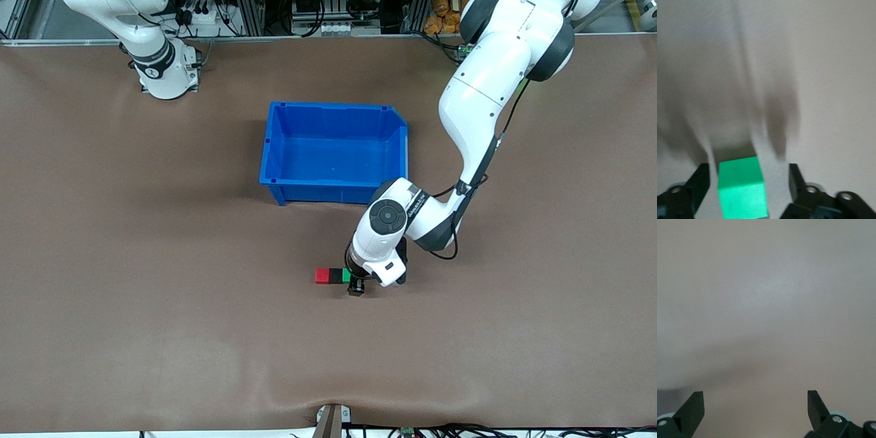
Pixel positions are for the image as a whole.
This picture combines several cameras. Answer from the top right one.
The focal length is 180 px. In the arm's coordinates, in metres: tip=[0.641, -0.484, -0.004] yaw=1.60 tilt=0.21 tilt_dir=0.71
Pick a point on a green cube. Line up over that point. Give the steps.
Green cube: pixel (740, 187)
Going straight down, the gripper lands at: (749, 178)
Error right in the picture ≈ -0.008 m
Error up in the picture ≈ 0.017 m (measured parallel to the ground, though from here the point appears below the landing spot)
Picture right, in the arm's axes = (cos(yaw), sin(yaw)) = (cos(1.60), sin(1.60)) = (-0.029, 1.000)
Picture up, in the arm's axes = (-sin(yaw), cos(yaw)) = (-1.000, -0.029)
Move = error right · picture right + error up · picture up = -0.008 · (-0.029, 1.000) + 0.017 · (-1.000, -0.029) = (-0.017, -0.008) m
Goal = tip + move = (0.641, -0.484) + (-0.017, -0.008) = (0.624, -0.492) m
Distance to move = √((-0.017)² + (-0.008)²) = 0.019 m
Lined up to begin with (within 0.02 m)? 0.019 < 0.02, so yes
